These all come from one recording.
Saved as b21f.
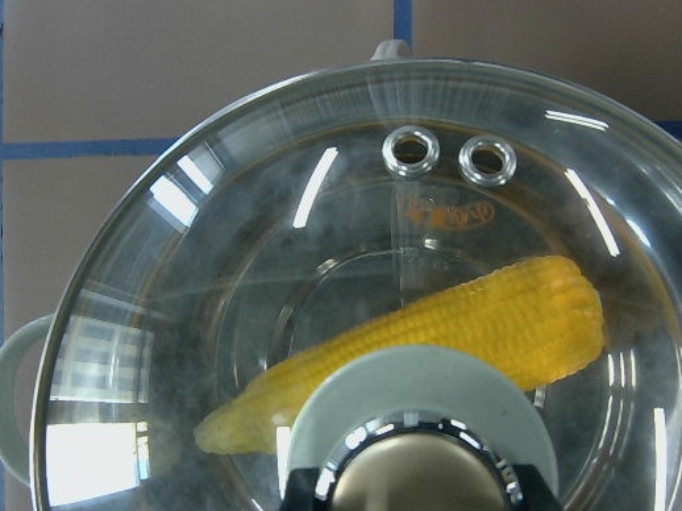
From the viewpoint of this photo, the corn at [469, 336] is two hundred thirty-four millimetres away.
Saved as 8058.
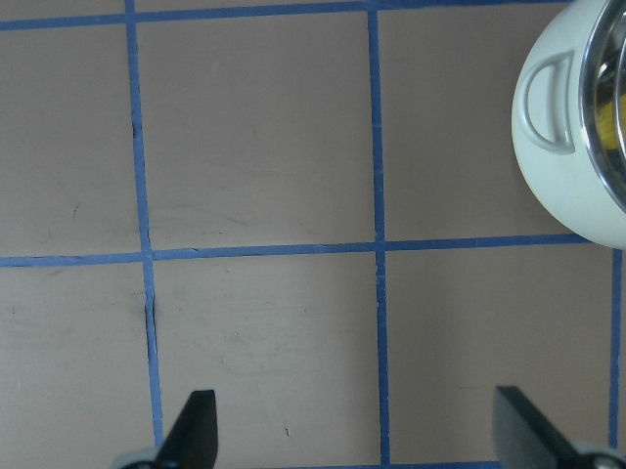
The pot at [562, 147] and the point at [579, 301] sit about two hundred three millimetres from each other.
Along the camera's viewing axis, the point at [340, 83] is four hundred forty-seven millimetres out.
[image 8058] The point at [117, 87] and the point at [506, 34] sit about three hundred eighty-seven millimetres from each other.
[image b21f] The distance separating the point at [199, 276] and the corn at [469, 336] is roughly one hundred six millimetres.
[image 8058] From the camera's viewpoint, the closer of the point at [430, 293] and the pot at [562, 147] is the pot at [562, 147].
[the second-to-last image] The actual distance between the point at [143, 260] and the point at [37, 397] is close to fifty-six millimetres.
